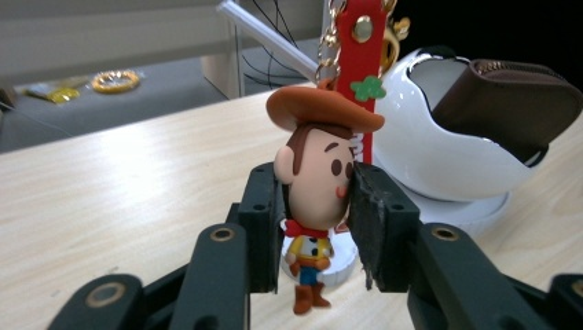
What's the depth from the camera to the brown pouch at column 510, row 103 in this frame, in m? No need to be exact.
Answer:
0.18
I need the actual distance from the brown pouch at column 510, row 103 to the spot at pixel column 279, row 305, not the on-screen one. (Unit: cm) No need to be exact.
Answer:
19
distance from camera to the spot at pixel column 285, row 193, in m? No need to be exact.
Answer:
0.10
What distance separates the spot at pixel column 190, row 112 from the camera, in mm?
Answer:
385
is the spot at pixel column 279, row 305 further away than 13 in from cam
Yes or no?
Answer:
No
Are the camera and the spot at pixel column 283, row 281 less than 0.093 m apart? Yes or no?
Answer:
No
